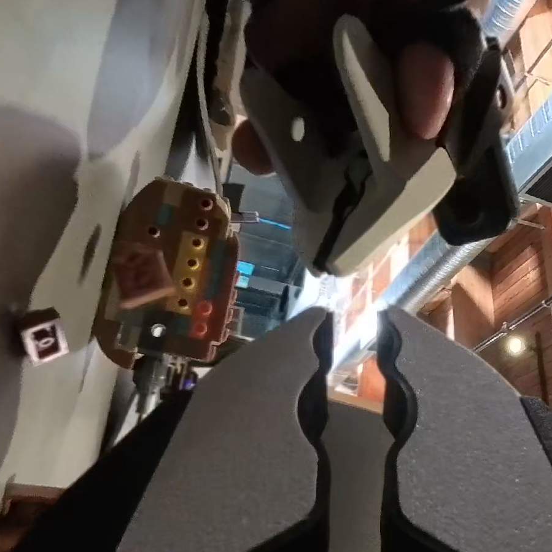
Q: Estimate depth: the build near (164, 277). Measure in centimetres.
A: ~19.6 centimetres.
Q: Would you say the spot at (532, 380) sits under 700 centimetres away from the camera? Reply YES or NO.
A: YES.
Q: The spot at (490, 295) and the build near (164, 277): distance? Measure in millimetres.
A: ~4861 millimetres.
